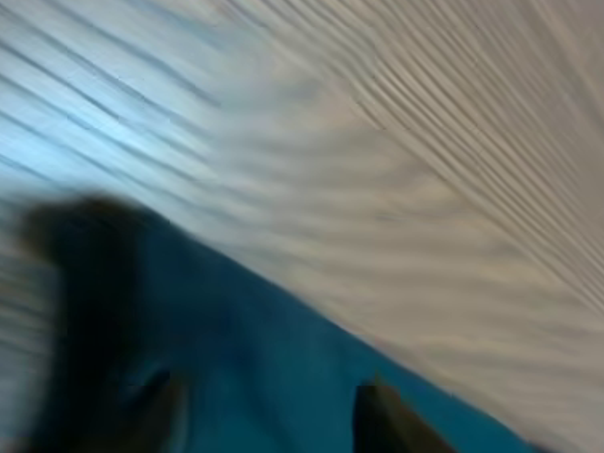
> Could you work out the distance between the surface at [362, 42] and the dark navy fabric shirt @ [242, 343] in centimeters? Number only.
10.4
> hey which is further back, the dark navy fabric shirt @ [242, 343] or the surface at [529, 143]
surface at [529, 143]
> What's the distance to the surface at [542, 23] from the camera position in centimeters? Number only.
23.4
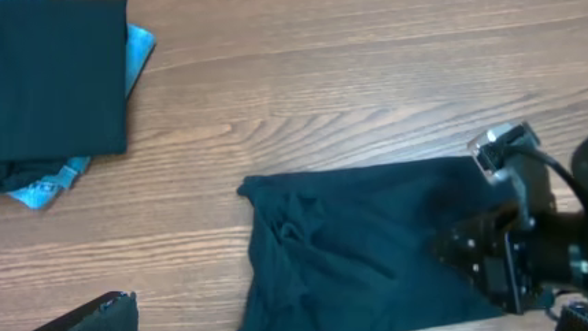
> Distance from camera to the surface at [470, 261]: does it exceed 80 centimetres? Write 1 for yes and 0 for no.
0
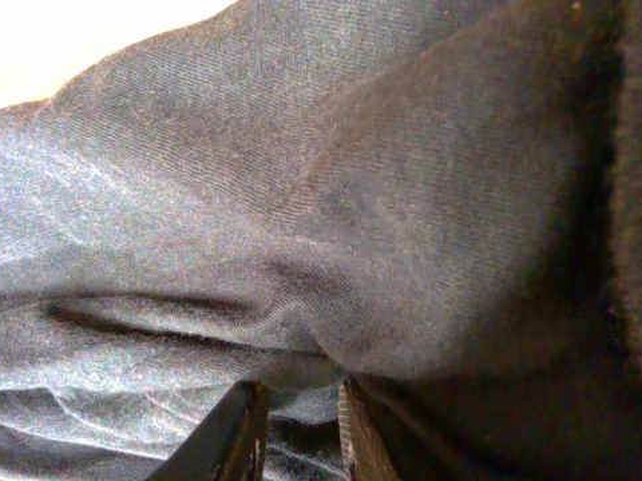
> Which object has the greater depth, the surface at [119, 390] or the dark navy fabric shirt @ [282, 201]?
surface at [119, 390]
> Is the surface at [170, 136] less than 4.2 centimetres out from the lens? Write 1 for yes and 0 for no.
0
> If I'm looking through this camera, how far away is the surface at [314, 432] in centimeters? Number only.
10.2
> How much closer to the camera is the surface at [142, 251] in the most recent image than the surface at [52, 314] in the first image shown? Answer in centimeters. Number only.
2.3
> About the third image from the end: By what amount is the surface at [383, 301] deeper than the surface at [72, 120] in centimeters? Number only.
8.2
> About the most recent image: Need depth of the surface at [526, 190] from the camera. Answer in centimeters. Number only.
7.0
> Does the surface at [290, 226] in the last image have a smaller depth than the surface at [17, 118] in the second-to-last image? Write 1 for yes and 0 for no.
1
